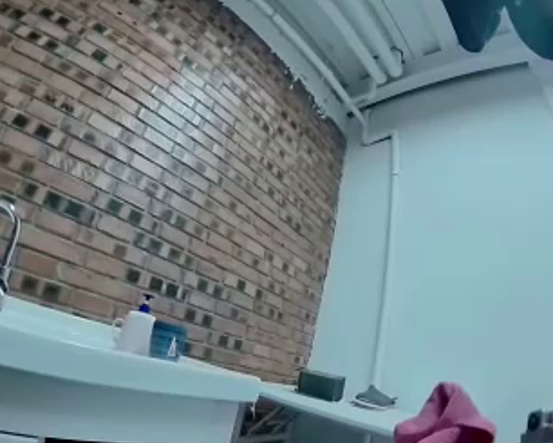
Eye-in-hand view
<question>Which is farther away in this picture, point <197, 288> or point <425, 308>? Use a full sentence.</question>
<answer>When point <197, 288> and point <425, 308> are compared by camera distance, the farther is point <425, 308>.</answer>
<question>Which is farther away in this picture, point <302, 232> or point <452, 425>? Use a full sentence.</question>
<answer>When point <302, 232> and point <452, 425> are compared by camera distance, the farther is point <302, 232>.</answer>
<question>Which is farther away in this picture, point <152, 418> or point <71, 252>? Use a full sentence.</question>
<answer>When point <152, 418> and point <71, 252> are compared by camera distance, the farther is point <71, 252>.</answer>
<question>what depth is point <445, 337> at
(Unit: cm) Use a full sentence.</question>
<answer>Point <445, 337> has a depth from the camera of 101.1 cm.</answer>
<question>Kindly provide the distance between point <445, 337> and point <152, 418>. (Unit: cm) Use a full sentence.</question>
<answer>The distance of point <445, 337> from point <152, 418> is about 117.8 cm.</answer>
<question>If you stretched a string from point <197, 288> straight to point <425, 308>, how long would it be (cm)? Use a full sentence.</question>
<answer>The distance separating point <197, 288> and point <425, 308> is roughly 100.9 cm.</answer>
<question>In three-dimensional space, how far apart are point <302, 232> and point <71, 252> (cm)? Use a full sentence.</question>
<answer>As the crow flies, point <302, 232> to point <71, 252> is 108.5 cm.</answer>
